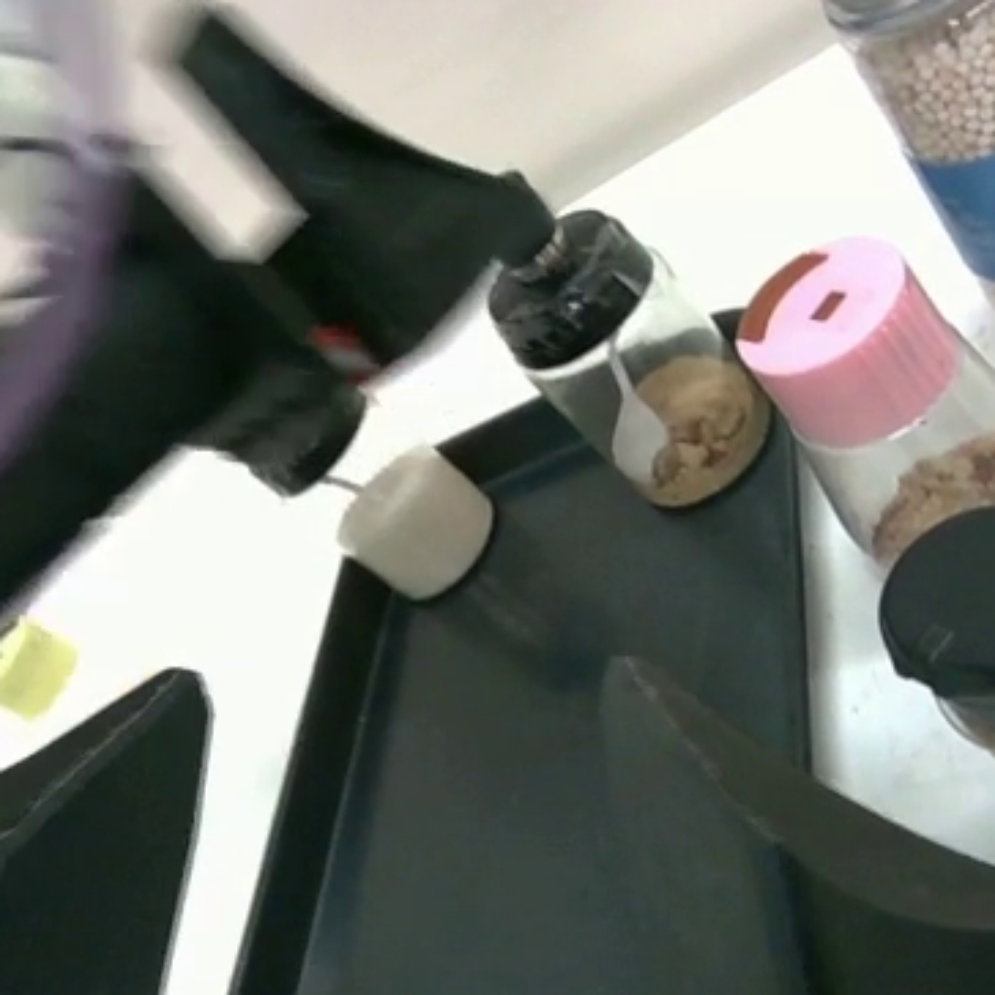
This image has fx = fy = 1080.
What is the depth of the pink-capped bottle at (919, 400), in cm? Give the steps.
Real size ≈ 5.0 cm
Opposite edges: (813, 466), (983, 361)
Size in pixels = √((983 - 813)² + (466 - 361)²) = 200 px
Depth = focal length · real size / size in pixels = 1080 · 5.0 / 200 = 27.0 cm
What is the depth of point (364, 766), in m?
0.48
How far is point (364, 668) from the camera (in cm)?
50.9
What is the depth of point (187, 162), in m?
0.69
